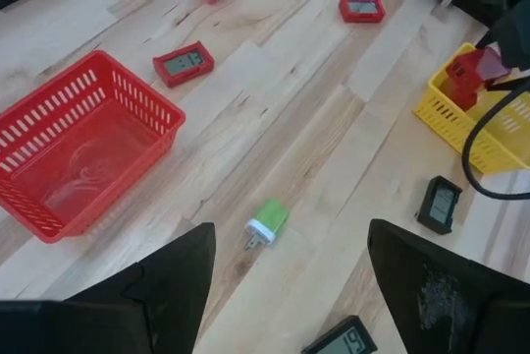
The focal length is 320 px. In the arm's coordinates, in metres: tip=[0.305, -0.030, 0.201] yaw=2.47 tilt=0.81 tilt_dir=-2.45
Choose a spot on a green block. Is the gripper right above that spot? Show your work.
Green block: at (268, 223)
Spot straight below the gripper: (230, 295)
Offset right in the image ≈ 0.030 m
Offset up in the image ≈ 0.062 m
Image right, in the arm's axes = (cos(yaw), sin(yaw)) = (cos(2.47), sin(2.47)) = (-0.783, 0.622)
Image up, in the arm's axes = (-sin(yaw), cos(yaw)) = (-0.622, -0.783)
Move = offset right * image right + offset up * image up = 0.030 * (-0.783, 0.622) + 0.062 * (-0.622, -0.783) = (-0.062, -0.030) m
New position = tip + move = (0.305, -0.030) + (-0.062, -0.030) = (0.243, -0.060) m
Length of the move = sqrt((-0.062)^2 + (-0.030)^2) = 0.069 m
Lined up (within 0.02 m)? 0.069 >= 0.02, so no
